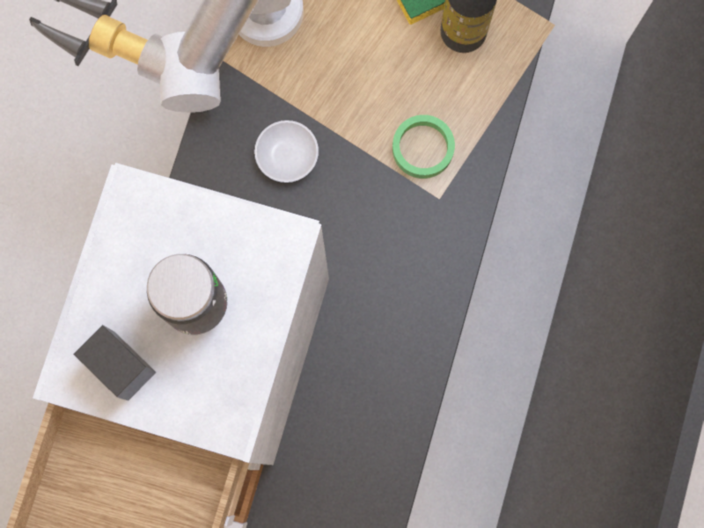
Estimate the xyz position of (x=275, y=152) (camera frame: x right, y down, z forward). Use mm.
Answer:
(-120, -176, 1875)

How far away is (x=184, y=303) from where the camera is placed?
1.30 m

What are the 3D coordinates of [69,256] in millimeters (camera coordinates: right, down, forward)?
(-631, -17, 2643)

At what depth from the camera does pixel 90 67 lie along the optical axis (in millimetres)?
2720

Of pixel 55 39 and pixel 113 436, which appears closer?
pixel 113 436

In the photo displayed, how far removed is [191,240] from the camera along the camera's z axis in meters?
1.44

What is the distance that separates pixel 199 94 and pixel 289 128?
170 millimetres

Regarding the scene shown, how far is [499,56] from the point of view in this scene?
6.249ft

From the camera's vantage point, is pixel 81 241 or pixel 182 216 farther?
pixel 81 241

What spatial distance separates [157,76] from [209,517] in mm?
693

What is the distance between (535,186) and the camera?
8.747 feet

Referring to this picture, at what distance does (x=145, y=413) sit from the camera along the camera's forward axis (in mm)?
1403

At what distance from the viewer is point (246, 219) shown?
144.3 cm

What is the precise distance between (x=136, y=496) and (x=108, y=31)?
72.7 centimetres

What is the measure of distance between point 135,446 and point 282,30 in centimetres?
73.8

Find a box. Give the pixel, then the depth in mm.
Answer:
[114,363], 1342 mm

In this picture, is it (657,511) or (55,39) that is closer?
(657,511)

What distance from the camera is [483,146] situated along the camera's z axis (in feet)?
6.17
